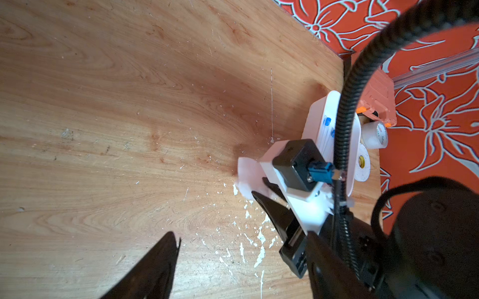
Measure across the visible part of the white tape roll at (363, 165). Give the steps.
Physical size ~ 11.6 cm
Opposite edges: (361, 181), (365, 148)
Size in pixels = sqrt((365 - 361)**2 + (181 - 148)**2) = 33 px
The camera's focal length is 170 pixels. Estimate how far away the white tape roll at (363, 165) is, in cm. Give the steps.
Depth = focal length * physical size / size in pixels = 170 * 11.6 / 33 = 59.8 cm
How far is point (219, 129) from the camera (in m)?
0.329
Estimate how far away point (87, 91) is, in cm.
23.4
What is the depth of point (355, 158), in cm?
44.9
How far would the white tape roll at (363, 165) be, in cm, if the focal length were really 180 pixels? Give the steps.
Depth = focal length * physical size / size in pixels = 180 * 11.6 / 33 = 63.3 cm
